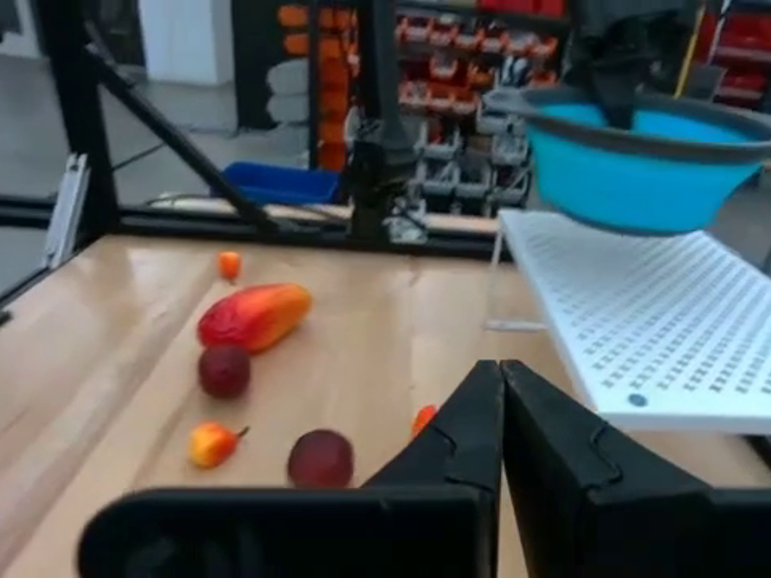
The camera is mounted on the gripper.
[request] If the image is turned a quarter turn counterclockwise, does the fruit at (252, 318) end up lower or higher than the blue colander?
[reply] lower
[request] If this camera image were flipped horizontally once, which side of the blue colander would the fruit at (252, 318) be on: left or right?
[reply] right
